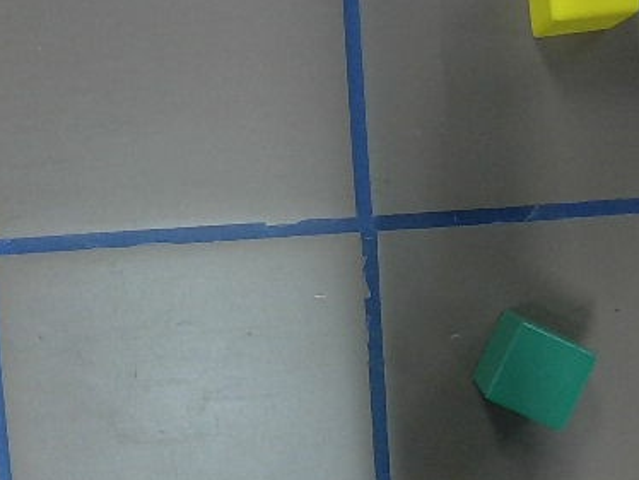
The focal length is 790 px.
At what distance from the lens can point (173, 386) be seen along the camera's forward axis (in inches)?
19.75

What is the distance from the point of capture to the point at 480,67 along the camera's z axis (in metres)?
0.49

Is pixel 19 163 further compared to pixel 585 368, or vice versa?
pixel 19 163

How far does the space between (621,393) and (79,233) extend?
0.35m

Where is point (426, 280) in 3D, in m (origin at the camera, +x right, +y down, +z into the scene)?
(0.067, 0.026, 0.495)

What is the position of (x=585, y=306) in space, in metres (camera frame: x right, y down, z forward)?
(0.167, 0.042, 0.494)

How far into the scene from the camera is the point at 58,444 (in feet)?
1.66

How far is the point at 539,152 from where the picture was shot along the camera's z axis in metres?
0.49

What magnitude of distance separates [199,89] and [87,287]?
0.463 feet

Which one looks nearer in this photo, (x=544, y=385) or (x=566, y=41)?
(x=544, y=385)

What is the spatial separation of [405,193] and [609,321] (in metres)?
0.15

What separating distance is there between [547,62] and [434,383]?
8.33 inches

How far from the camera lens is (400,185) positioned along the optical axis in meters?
0.49

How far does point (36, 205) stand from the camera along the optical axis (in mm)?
496

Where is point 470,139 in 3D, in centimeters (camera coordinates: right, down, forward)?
(9.4, -6.2, 48.9)

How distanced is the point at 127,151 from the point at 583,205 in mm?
285

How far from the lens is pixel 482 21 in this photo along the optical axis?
1.589 feet

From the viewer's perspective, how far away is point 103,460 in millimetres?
505

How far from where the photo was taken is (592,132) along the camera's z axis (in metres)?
0.49

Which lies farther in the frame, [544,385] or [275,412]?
[275,412]

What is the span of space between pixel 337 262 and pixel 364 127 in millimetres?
85
